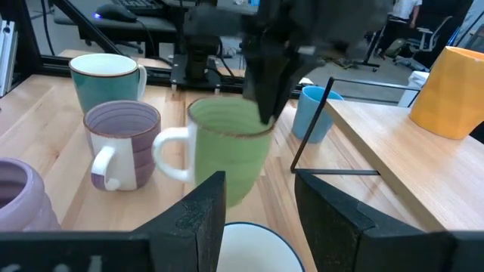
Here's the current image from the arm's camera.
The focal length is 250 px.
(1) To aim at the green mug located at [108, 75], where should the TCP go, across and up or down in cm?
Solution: left by 19.8, then up by 1.7
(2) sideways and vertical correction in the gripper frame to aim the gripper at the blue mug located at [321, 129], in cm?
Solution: right by 15.5, then down by 10.6
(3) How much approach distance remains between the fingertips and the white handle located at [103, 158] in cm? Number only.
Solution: 14.3
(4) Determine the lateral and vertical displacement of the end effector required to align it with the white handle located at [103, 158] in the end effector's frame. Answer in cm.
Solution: left by 15.9, then down by 5.8
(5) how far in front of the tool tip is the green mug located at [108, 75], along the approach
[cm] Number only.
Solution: 25.9
